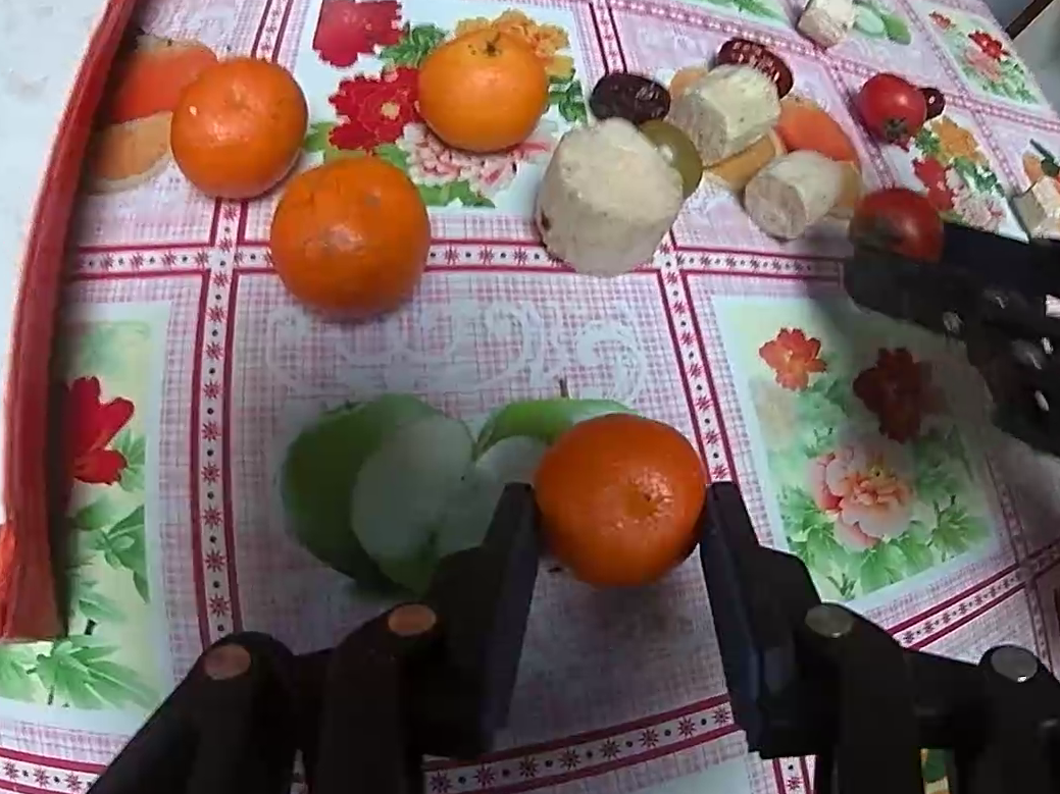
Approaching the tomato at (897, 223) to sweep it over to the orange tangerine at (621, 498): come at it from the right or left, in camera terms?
Right
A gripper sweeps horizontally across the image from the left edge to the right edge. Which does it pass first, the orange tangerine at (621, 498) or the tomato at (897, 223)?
The orange tangerine
